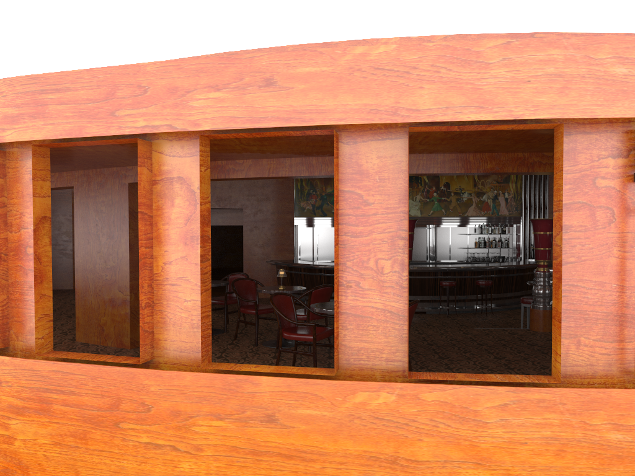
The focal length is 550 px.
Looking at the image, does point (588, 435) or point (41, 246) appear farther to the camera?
point (41, 246)

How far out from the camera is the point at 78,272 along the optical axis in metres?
7.22

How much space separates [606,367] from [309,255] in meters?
12.5

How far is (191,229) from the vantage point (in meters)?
3.57

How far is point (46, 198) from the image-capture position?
3.85 meters

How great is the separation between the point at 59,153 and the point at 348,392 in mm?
4088

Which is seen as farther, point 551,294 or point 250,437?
point 551,294

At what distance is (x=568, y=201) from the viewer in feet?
10.4

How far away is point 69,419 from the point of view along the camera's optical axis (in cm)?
362

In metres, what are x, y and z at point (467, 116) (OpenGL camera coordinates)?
(0.82, 0.71, -3.02)

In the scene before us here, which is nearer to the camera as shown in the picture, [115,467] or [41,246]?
[115,467]

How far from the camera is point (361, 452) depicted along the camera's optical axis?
3154 millimetres

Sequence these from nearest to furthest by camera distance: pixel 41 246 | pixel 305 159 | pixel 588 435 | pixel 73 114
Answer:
1. pixel 588 435
2. pixel 73 114
3. pixel 41 246
4. pixel 305 159

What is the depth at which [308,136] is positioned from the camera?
4566mm

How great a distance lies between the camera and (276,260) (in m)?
14.7

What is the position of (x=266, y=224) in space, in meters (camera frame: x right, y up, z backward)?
(-1.40, 0.59, -14.99)

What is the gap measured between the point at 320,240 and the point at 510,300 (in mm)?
5321

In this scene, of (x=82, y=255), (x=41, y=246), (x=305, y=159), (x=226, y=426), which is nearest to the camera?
(x=226, y=426)

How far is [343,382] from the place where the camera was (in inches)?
124

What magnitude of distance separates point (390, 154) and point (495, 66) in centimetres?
75

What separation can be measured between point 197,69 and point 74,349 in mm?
4762

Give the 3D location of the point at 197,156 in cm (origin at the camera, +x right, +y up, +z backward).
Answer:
(-77, 57, -354)

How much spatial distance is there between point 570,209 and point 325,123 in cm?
150
